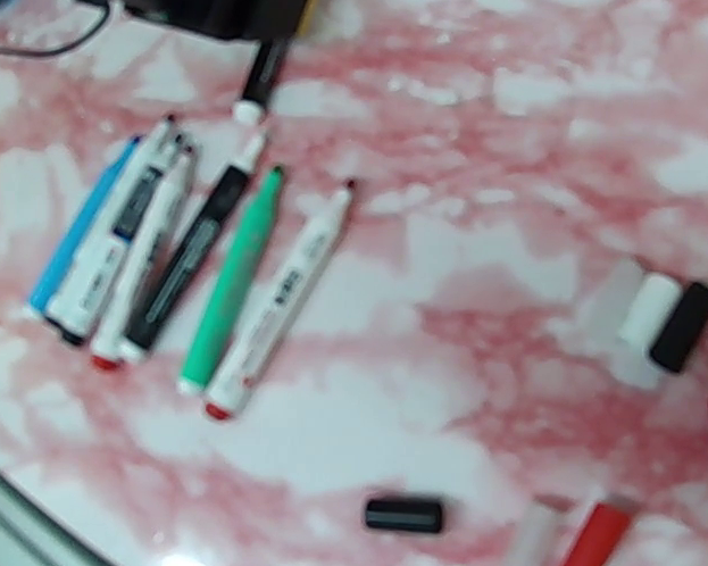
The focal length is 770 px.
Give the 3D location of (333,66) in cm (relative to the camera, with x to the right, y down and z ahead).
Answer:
(-1.2, -11.8, 40.3)

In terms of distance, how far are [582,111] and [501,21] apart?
0.072m

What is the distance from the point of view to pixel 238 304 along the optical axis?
36.6cm

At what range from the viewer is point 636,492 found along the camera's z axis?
281 mm

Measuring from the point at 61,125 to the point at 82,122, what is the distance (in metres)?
0.019

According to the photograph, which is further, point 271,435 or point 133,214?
point 133,214

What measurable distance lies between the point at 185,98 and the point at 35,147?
0.121m

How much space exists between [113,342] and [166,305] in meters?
0.035

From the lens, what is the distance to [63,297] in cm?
39.5

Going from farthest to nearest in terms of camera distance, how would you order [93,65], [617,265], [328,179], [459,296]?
[93,65], [328,179], [459,296], [617,265]

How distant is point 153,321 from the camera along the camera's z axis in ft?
1.226

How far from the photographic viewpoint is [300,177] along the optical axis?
0.385 m

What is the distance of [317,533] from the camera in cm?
32.1

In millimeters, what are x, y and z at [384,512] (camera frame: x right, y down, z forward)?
(12, 93, 302)

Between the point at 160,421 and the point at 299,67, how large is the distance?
0.668 feet

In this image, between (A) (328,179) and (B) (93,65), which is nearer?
(A) (328,179)

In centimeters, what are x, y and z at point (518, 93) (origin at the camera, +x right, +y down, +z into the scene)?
(8.0, -9.3, 35.8)

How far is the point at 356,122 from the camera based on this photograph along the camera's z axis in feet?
1.261

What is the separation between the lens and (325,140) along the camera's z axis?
1.272 ft

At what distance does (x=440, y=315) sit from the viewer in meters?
0.335

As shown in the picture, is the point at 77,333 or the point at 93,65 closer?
the point at 77,333

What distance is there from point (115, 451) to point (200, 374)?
2.75 inches

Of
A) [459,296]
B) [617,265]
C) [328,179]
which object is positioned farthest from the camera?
[328,179]
